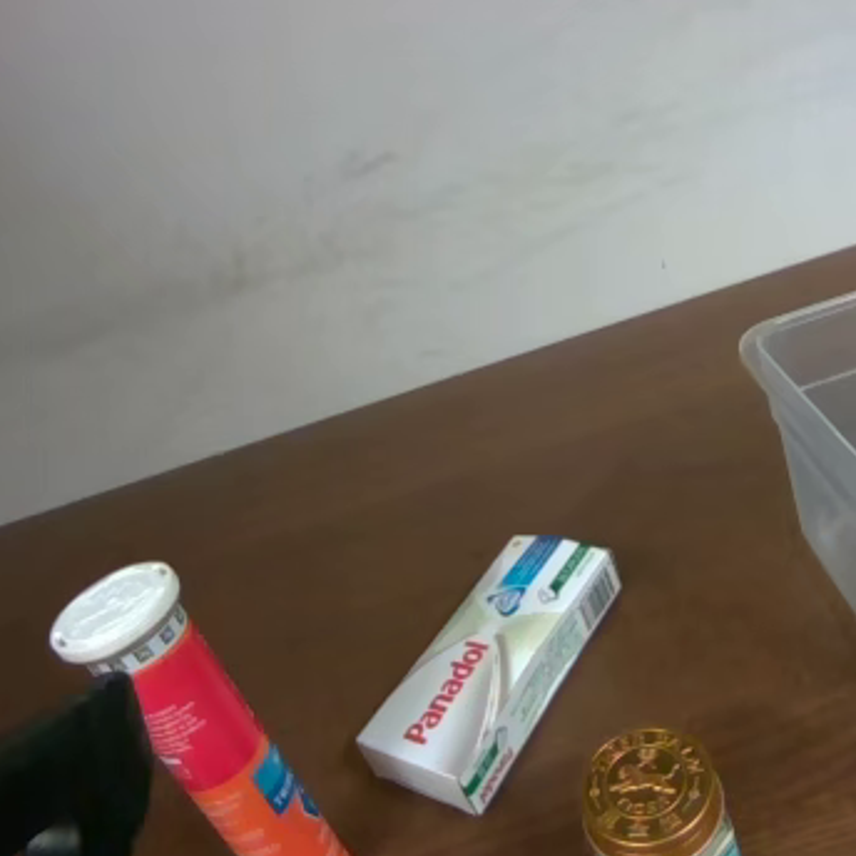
Which side of the gripper, right or left, faces toward the white cap located at (118, 610) in the camera image? left
Suppose someone nudged the white cap located at (118, 610) closer to the gripper. In the camera's view, would it shift left or right? right
